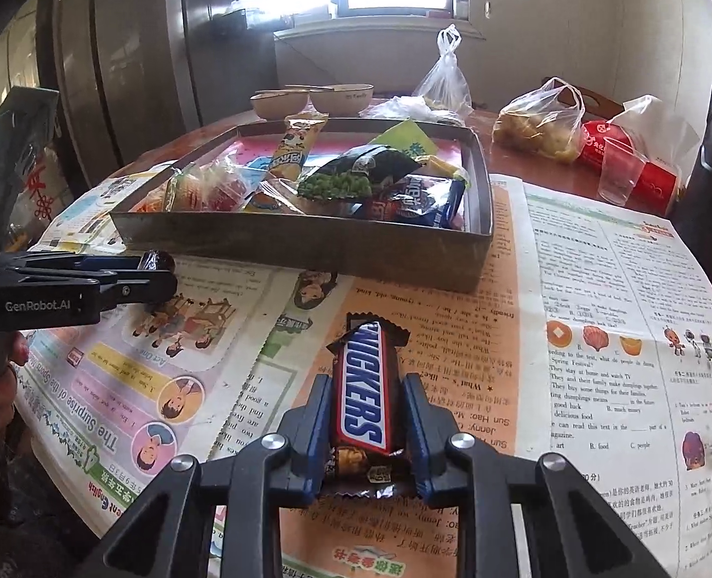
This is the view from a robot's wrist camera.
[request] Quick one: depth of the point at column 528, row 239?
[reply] about 0.200 m
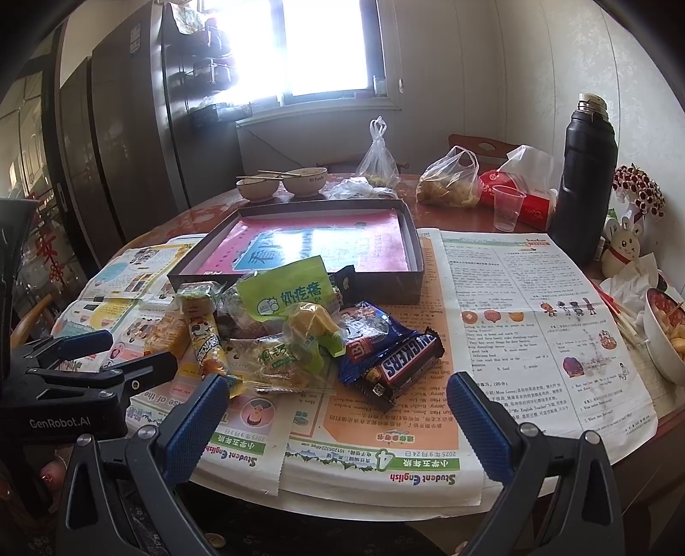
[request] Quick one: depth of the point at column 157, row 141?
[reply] about 0.678 m
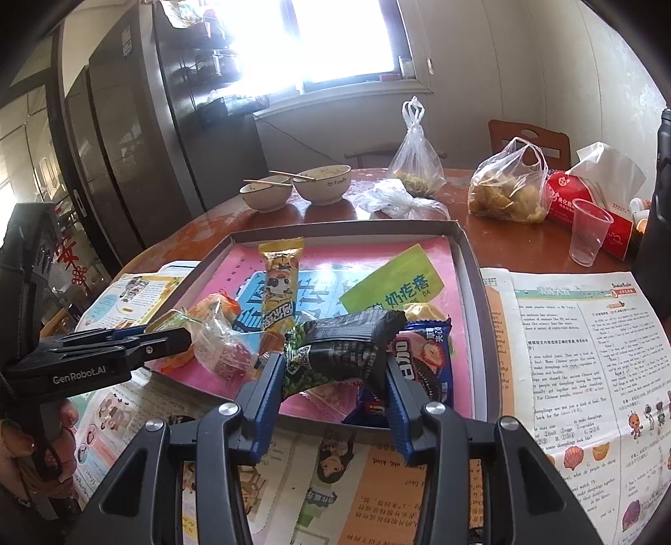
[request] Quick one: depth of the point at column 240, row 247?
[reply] about 0.343 m
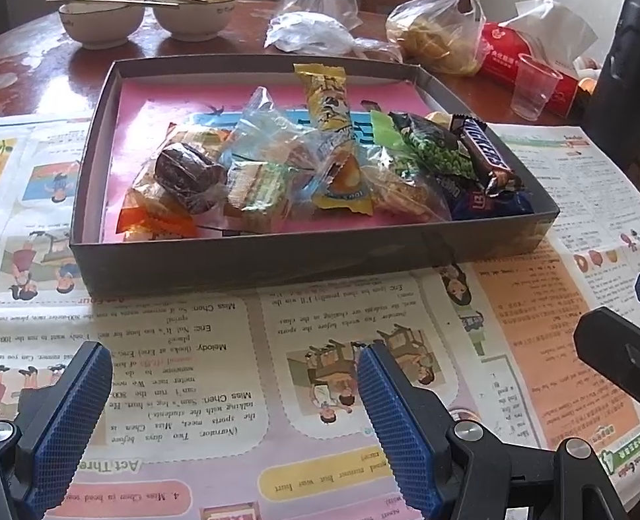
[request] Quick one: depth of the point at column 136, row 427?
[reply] about 0.146 m
